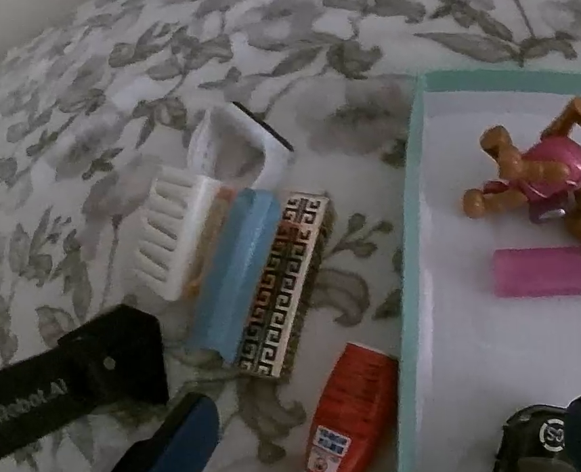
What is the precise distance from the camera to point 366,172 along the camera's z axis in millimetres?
192

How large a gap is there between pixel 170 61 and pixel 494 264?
0.877 ft

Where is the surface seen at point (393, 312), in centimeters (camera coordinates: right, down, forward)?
(4.1, 3.1, 16.1)

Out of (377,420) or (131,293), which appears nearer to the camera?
(377,420)

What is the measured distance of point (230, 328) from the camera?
0.151 m

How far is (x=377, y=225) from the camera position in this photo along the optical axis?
17.9 cm

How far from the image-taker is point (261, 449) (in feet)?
0.512

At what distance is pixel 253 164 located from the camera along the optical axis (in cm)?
21.8

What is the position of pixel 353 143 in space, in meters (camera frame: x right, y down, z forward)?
(0.030, -0.046, 0.201)

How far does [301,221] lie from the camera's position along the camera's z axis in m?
0.176

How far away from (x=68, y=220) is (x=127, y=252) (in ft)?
0.243

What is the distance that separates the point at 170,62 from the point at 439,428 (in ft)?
0.970

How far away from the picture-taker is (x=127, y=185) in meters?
0.248

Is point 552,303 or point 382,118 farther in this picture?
point 382,118

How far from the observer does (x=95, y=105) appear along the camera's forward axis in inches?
12.16

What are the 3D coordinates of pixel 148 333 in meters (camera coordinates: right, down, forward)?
(-0.063, 0.040, 0.169)

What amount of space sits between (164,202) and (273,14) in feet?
0.617

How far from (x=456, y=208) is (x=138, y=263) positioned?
0.446 ft

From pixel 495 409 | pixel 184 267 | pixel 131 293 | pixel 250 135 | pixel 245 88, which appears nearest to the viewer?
pixel 495 409

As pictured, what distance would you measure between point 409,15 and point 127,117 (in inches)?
8.00

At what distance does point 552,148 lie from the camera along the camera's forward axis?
0.407ft

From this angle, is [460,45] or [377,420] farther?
[460,45]

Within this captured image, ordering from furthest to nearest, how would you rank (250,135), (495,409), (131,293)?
1. (131,293)
2. (250,135)
3. (495,409)
